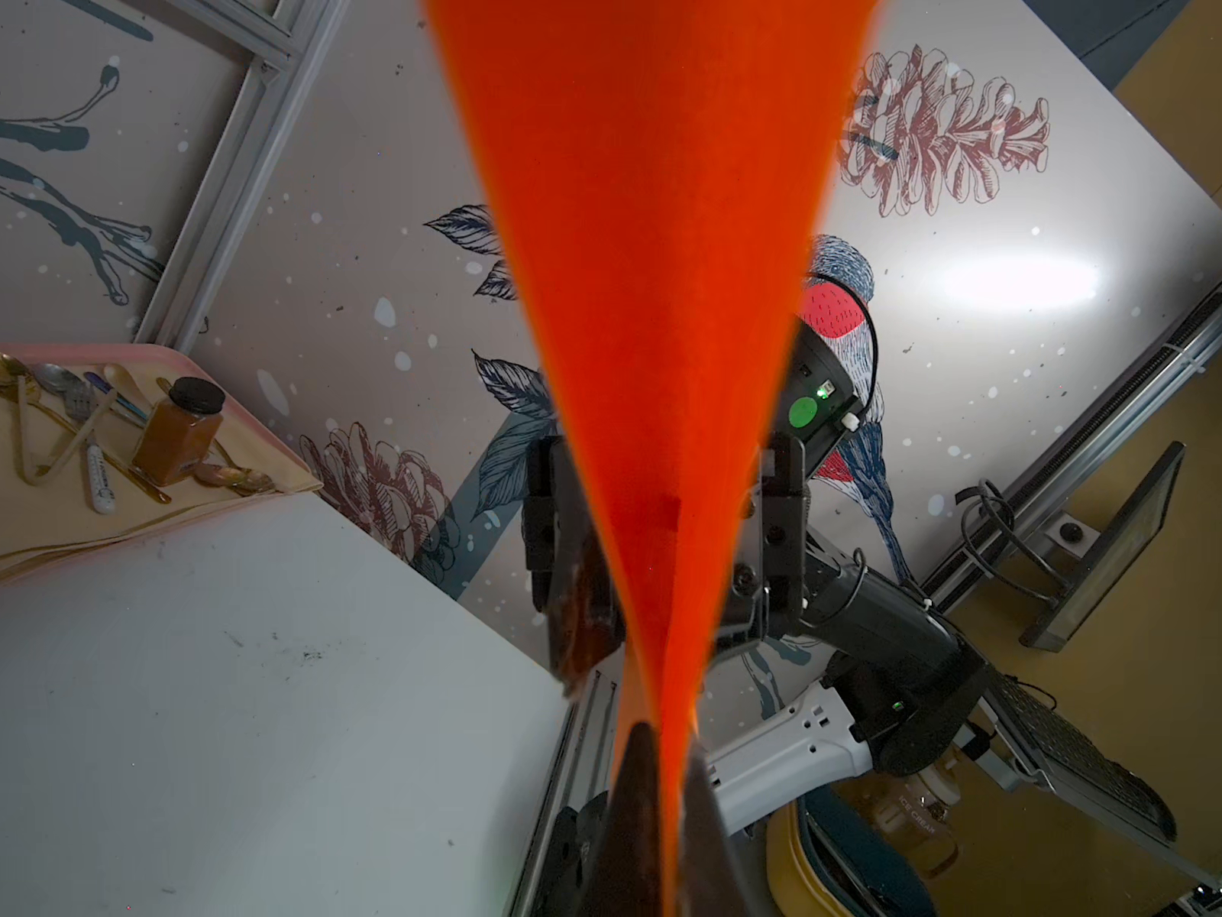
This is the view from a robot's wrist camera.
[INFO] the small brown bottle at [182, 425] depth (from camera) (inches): 20.7
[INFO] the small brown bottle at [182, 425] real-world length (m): 0.116
